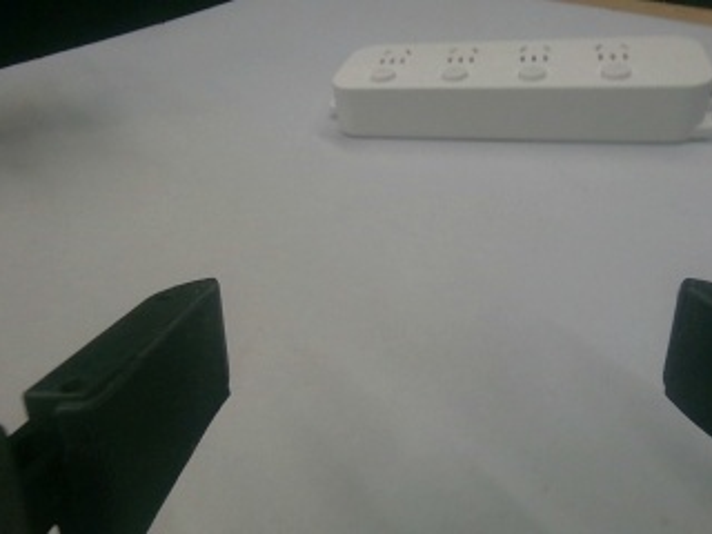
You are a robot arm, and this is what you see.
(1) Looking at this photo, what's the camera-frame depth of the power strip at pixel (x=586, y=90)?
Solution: ~24.2 centimeters.
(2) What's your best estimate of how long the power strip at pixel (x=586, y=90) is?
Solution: ~19.3 centimeters.
